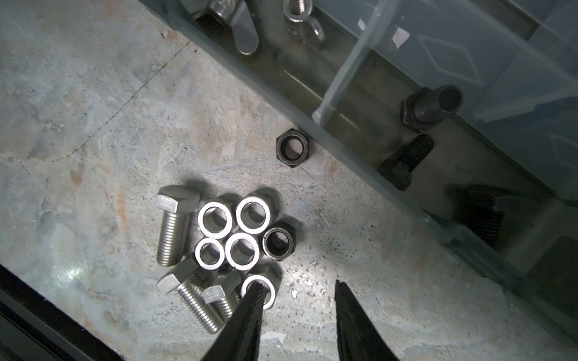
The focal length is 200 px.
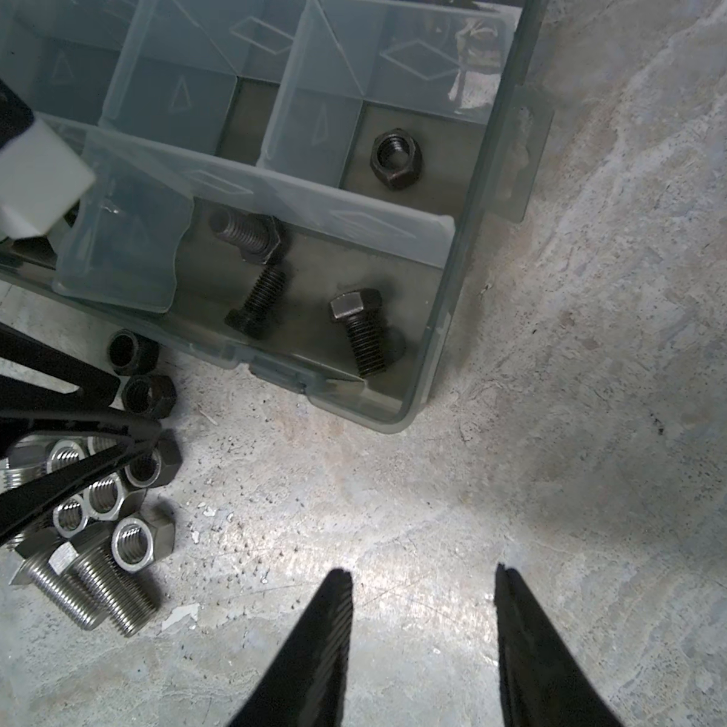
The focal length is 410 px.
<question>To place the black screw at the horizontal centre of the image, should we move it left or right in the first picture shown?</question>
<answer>Left</answer>
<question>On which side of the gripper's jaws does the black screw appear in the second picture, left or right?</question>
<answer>Left</answer>
